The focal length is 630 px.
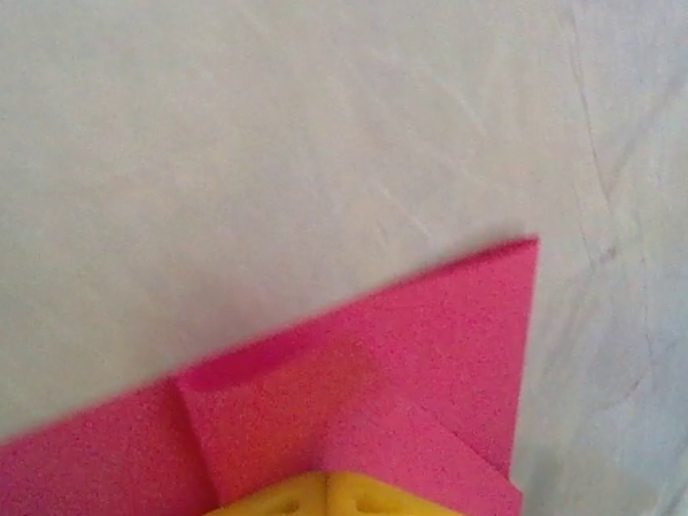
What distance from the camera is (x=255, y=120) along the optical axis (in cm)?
7.0

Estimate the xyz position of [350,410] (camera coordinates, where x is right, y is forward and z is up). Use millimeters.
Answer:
(1, 92, -22)

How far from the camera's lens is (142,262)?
0.065 meters

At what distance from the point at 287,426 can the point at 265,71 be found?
4.5 centimetres

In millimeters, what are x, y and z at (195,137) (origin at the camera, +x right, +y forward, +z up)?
(-15, 65, 12)

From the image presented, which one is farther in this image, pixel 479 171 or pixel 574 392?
pixel 574 392

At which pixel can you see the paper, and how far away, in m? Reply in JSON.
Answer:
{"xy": [427, 347], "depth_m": 0.101}

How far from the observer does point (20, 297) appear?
57mm

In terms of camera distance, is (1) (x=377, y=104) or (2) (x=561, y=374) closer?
(1) (x=377, y=104)

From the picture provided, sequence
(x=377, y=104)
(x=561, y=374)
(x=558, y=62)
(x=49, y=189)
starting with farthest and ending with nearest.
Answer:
(x=561, y=374) > (x=558, y=62) > (x=377, y=104) > (x=49, y=189)

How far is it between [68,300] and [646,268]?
0.476ft

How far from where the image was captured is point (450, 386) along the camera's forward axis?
0.359 ft

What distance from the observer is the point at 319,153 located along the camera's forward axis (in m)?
0.077

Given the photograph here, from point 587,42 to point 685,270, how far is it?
96mm

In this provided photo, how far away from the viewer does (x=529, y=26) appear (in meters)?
0.100

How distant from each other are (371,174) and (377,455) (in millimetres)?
45

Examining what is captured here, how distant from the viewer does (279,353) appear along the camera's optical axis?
8.0 centimetres

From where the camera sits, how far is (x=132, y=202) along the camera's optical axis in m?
0.062
